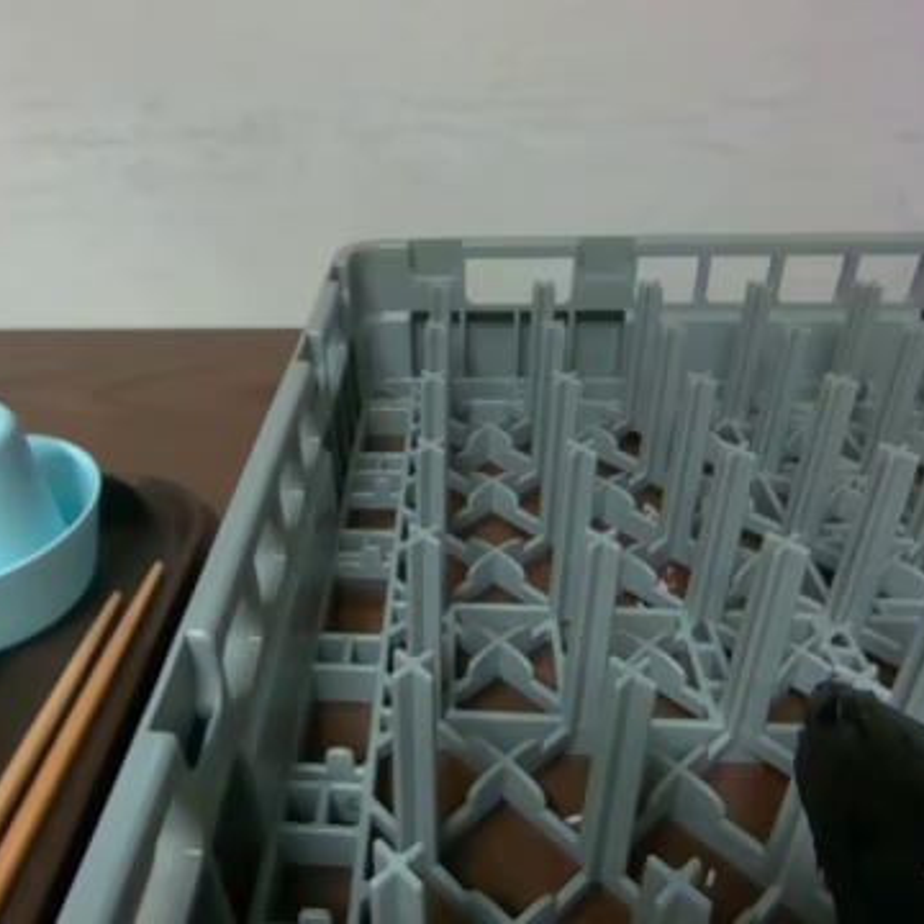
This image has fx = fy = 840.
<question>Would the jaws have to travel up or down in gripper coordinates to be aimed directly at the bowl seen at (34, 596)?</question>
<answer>You'd move down.</answer>
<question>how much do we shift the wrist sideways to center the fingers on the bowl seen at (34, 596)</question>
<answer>Should be 0.141 m left.</answer>
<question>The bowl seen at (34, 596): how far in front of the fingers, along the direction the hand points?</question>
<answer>Still 0.216 m.</answer>
